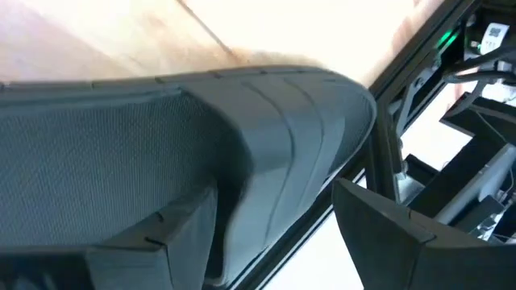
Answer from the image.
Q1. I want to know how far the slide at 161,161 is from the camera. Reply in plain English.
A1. It's roughly 12.6 centimetres from the lens.

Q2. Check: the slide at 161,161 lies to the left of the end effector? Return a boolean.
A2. True

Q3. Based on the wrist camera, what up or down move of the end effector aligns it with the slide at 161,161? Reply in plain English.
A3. Go 0.3 centimetres up.

